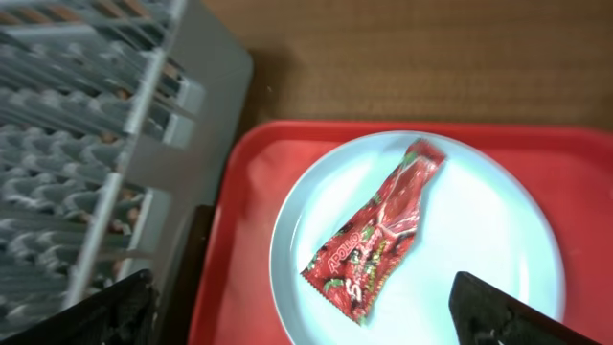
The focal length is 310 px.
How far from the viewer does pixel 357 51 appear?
0.286 m

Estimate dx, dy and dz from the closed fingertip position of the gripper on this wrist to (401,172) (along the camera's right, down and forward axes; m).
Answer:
(0.070, -0.034, 0.127)

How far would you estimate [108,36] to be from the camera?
0.317 metres

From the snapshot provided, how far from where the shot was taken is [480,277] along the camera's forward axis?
8.06 inches

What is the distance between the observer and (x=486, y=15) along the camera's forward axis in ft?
0.842

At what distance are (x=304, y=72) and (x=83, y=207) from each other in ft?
0.867

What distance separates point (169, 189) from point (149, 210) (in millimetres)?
21

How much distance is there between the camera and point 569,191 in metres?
0.204

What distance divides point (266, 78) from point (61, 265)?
0.942 ft

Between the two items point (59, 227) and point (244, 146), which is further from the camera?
point (59, 227)

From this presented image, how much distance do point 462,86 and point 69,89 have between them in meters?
0.427

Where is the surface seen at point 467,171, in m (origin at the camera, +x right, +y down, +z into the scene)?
(0.115, 0.000, 0.216)

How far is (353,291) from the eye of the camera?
0.219 metres

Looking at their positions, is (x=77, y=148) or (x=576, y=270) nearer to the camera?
(x=576, y=270)

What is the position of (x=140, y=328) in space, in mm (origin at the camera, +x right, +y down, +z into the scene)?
(-45, 43, 85)

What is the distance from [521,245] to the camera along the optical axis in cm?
19.4

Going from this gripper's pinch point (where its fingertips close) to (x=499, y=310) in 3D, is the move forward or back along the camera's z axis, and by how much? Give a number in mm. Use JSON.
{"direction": "back", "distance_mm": 23}

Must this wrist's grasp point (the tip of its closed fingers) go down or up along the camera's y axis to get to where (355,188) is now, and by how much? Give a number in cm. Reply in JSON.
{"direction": "up", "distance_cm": 2.2}

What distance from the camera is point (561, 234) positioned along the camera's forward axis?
0.199 m

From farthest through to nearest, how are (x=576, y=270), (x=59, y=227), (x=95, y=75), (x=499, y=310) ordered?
(x=95, y=75) > (x=59, y=227) > (x=576, y=270) > (x=499, y=310)

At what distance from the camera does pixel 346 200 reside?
0.810ft

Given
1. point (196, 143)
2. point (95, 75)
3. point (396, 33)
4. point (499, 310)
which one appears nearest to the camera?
point (499, 310)

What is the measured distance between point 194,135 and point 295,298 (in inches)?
6.01

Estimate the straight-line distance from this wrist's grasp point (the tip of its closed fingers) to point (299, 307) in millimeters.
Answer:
152

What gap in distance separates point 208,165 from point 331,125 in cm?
11.4

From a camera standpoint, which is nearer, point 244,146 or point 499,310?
point 499,310

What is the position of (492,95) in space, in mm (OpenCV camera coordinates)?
(146, -59, 238)
